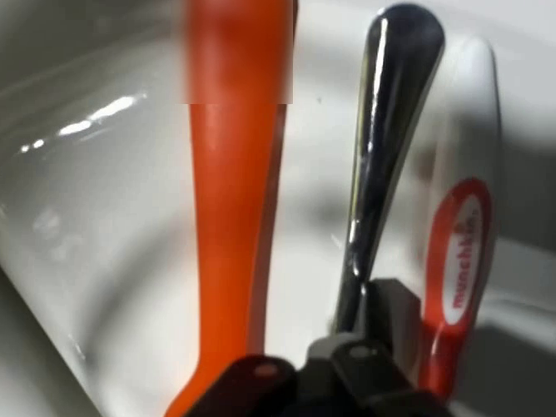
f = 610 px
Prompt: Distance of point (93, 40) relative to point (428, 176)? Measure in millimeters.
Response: 93 millimeters

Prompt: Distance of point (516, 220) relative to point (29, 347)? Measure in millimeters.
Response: 143 millimeters

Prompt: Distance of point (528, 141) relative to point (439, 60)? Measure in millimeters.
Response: 34 millimeters

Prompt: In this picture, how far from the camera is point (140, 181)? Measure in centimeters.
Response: 16.9 centimeters

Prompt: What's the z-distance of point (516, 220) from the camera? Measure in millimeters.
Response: 168 millimeters

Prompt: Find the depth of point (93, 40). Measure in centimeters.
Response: 16.5 centimeters

